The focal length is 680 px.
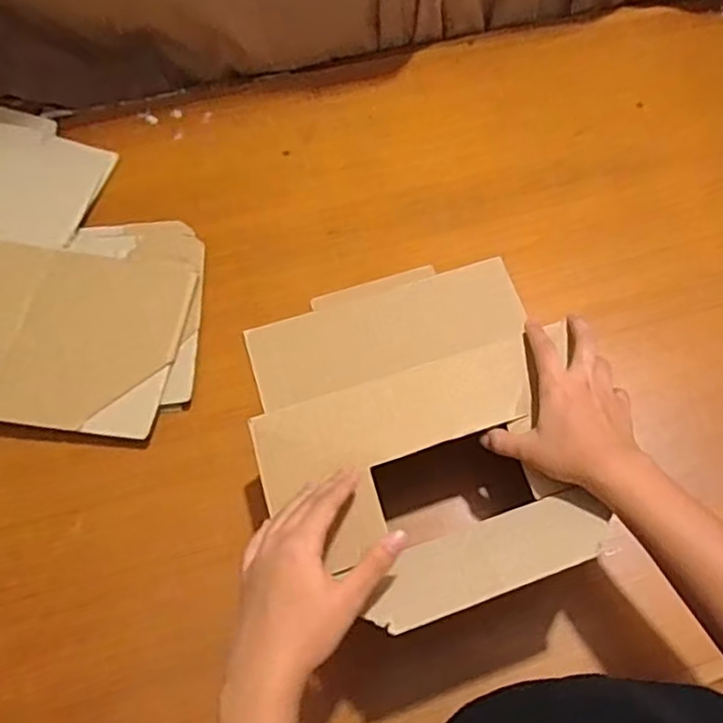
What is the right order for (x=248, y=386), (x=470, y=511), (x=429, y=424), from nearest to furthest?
(x=429, y=424)
(x=470, y=511)
(x=248, y=386)

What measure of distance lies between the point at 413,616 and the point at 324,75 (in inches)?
25.74

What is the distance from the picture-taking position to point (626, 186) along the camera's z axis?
72.0 cm

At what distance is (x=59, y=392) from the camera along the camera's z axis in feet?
2.165

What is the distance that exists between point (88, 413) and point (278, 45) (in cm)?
44.6

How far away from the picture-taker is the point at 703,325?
0.635 m

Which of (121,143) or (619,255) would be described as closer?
(619,255)

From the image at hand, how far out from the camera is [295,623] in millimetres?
392

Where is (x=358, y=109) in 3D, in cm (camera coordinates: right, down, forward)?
(0.3, -28.3, 80.0)

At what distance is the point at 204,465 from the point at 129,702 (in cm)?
19.5

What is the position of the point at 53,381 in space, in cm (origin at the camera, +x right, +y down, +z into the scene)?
(-26.6, 2.0, 66.3)

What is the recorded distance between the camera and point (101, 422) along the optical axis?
65.0 cm

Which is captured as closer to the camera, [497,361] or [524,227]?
[497,361]

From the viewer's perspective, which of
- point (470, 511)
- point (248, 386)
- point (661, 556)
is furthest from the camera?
point (248, 386)

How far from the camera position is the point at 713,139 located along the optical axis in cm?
72.1

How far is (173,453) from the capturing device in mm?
642

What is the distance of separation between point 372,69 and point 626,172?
12.77 inches

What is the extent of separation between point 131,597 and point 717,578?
45.7 cm

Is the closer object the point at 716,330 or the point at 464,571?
the point at 464,571

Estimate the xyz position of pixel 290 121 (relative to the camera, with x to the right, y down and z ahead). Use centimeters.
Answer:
(-7.2, -26.7, 80.6)

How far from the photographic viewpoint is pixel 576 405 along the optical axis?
1.556ft

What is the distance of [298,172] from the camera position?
77.5cm

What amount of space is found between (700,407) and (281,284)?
0.428 metres
